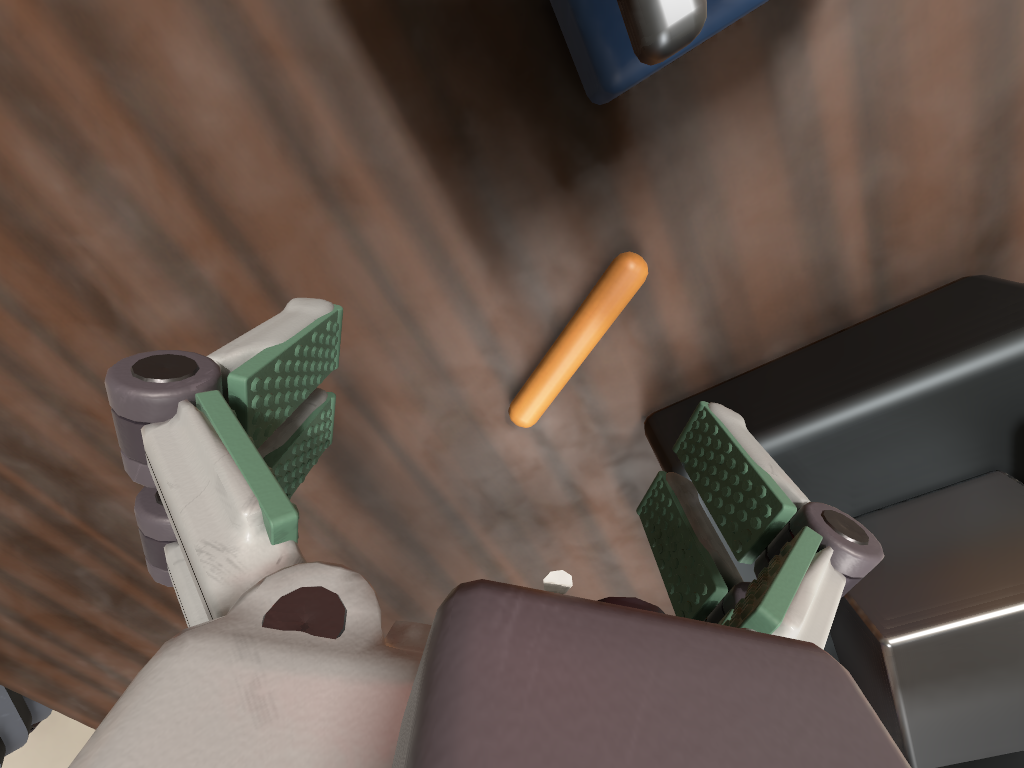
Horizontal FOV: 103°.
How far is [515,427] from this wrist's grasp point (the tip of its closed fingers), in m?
0.11

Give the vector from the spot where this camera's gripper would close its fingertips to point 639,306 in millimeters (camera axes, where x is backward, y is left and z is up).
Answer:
(-77, -68, 53)

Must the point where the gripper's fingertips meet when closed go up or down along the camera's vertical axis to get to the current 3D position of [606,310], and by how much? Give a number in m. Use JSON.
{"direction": "up", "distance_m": 0.048}

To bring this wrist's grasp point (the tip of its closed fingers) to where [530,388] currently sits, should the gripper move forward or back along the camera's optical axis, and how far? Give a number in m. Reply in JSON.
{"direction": "forward", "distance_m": 0.083}

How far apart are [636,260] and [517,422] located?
0.10 metres

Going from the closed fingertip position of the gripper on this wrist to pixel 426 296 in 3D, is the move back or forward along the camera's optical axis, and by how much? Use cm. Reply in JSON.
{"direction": "forward", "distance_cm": 7.5}

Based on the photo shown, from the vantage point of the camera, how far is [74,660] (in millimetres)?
364

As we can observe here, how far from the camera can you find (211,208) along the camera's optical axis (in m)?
0.19

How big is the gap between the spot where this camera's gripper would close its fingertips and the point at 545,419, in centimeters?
11.2

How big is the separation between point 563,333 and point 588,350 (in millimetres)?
15

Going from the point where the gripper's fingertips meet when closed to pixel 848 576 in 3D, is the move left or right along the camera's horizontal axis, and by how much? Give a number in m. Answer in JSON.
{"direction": "right", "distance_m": 0.071}

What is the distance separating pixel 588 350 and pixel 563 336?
15 mm

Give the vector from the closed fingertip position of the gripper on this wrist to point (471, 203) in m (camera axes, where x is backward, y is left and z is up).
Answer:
(-0.054, 0.018, 0.097)

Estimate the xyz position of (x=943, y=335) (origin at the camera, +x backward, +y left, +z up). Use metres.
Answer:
(-0.178, -0.189, 0.021)

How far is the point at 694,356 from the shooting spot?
22.6cm

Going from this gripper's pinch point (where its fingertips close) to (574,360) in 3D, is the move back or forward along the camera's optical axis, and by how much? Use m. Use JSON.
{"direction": "forward", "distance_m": 0.073}

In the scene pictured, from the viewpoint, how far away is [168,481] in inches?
2.37

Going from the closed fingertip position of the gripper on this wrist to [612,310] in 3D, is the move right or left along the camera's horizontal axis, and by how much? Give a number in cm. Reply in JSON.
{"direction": "right", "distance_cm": 4.9}

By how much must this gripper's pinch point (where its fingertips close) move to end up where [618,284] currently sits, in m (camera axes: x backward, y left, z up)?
(-0.055, -0.051, 0.059)

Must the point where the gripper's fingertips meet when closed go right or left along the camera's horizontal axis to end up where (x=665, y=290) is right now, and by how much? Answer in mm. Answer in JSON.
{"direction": "right", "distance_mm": 80}
